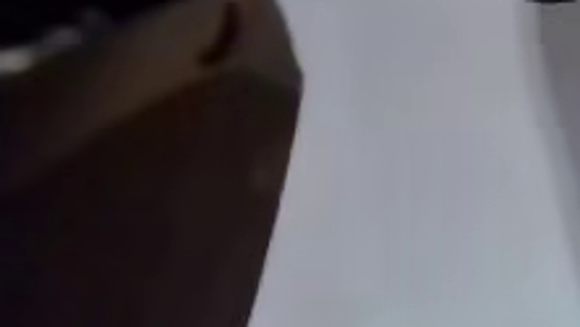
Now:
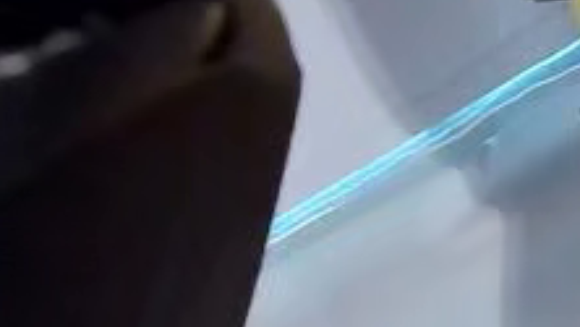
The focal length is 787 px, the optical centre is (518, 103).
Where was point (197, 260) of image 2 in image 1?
on the gripper
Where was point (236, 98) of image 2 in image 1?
on the gripper
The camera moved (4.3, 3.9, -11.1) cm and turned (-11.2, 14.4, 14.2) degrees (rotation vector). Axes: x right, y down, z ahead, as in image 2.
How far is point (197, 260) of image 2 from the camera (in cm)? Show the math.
In image 1: it moves with the camera, so can't triangulate
Depth ≈ 6.2 cm
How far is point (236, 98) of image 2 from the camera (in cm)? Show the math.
In image 1: it moves with the camera, so can't triangulate
Depth ≈ 6.1 cm
